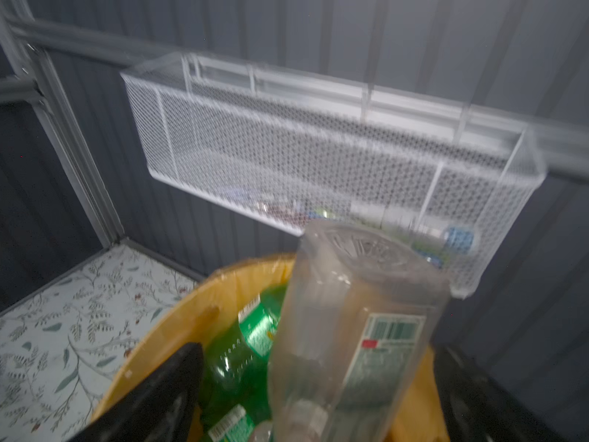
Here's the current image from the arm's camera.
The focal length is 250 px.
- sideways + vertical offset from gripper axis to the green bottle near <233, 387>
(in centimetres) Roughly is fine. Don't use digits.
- left: eight centimetres / down: sixteen centimetres
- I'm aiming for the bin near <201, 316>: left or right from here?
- left
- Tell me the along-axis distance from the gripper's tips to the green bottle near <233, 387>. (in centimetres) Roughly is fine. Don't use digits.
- nine centimetres
